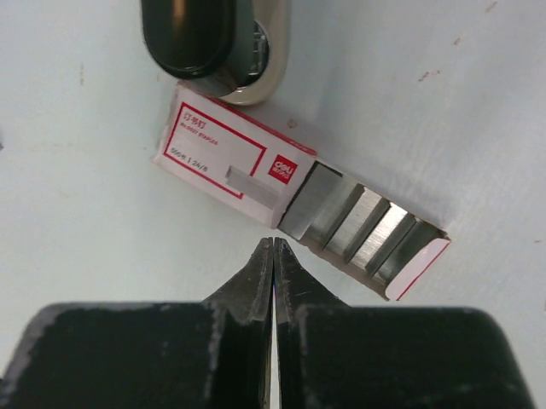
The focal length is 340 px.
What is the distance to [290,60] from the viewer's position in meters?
0.140

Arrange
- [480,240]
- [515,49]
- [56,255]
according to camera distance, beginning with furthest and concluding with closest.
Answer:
[56,255]
[480,240]
[515,49]

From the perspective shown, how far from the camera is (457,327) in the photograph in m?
0.032

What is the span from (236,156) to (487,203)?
0.110 meters

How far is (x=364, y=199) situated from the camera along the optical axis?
0.147 meters

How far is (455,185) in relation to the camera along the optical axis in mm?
142

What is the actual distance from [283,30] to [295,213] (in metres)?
0.076

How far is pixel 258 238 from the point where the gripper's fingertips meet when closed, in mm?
20

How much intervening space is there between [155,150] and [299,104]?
0.227ft

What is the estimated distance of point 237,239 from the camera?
0.171 m

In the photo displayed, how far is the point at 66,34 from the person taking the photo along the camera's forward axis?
15.7cm

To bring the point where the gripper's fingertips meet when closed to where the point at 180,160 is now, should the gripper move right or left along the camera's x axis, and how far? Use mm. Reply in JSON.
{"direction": "left", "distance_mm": 43}

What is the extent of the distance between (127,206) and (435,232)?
0.153 metres

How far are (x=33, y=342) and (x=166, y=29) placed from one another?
81 millimetres

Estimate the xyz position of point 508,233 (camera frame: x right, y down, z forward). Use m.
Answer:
(0.101, 0.012, 0.144)

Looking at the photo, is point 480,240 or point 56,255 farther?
point 56,255

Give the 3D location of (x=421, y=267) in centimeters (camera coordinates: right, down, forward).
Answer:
(6.3, 2.7, 14.5)

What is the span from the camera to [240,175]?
0.147m

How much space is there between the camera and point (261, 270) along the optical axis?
10.2cm

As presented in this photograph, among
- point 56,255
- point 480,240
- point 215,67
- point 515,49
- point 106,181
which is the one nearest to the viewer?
point 215,67

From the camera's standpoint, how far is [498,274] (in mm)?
150

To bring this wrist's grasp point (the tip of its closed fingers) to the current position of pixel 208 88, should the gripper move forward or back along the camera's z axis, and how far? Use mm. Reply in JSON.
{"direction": "back", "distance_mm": 48}

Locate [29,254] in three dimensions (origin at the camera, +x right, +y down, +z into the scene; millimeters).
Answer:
(-153, 29, 204)

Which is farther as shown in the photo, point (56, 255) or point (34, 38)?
point (56, 255)

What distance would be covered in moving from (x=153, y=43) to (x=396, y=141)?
0.330ft

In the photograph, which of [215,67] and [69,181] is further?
[69,181]

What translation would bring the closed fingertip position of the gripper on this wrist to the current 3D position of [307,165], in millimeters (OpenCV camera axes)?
(14, -34, -9)
